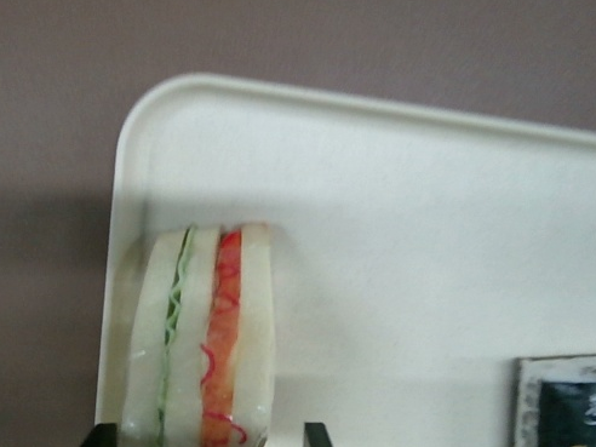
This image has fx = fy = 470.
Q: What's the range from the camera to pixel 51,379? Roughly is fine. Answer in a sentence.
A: Pixel 51,379 sits 203 mm from the camera.
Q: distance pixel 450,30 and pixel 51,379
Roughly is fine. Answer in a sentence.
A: The distance separating pixel 450,30 and pixel 51,379 is roughly 229 mm.
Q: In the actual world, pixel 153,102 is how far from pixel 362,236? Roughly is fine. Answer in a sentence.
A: The segment joining pixel 153,102 and pixel 362,236 has a length of 103 mm.
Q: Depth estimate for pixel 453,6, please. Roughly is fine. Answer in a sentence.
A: Pixel 453,6 sits 198 mm from the camera.
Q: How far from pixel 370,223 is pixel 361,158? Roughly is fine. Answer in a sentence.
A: The real-world distance between pixel 361,158 and pixel 370,223 is approximately 28 mm.
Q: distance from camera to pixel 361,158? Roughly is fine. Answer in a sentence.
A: Judging by eye, pixel 361,158 is 201 mm from the camera.
